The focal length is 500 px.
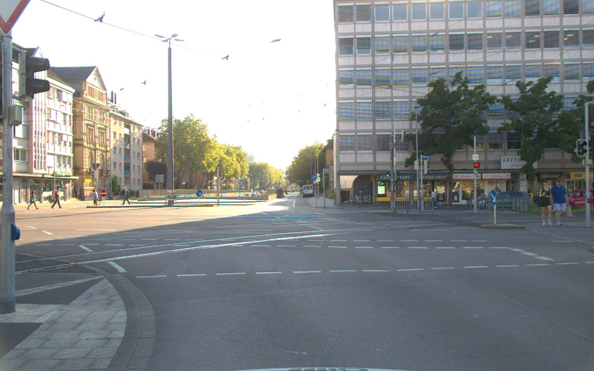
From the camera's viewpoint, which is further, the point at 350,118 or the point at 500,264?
the point at 350,118

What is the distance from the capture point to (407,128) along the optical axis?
1943 inches

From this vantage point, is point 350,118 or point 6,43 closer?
point 6,43

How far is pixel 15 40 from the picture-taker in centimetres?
609

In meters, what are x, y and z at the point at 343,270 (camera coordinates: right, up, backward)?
(0.79, -1.61, -9.53)

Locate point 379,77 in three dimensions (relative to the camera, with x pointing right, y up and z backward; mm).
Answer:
(7737, 9947, -49590)

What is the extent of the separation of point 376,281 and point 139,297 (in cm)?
380

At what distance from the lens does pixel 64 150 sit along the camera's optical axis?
241 feet

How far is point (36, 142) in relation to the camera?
67.3 meters

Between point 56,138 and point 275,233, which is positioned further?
point 56,138

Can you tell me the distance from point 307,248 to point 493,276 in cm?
516

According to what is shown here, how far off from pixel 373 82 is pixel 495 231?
34.2 meters

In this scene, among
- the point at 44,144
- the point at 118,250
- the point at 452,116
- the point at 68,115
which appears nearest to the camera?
the point at 118,250

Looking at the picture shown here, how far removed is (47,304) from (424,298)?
17.1 ft

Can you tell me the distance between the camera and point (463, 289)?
25.6ft

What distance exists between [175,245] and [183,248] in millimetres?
893

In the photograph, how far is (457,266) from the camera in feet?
33.2

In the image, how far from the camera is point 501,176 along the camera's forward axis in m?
47.0

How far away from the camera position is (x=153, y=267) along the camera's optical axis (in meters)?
9.90

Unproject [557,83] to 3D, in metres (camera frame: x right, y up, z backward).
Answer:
(24.61, 9.09, -48.21)

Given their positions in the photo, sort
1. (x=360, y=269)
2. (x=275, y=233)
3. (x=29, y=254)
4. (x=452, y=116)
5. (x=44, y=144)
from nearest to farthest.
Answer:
(x=360, y=269), (x=29, y=254), (x=275, y=233), (x=452, y=116), (x=44, y=144)

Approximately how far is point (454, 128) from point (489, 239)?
30594 mm

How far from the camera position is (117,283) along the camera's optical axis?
8.17 m
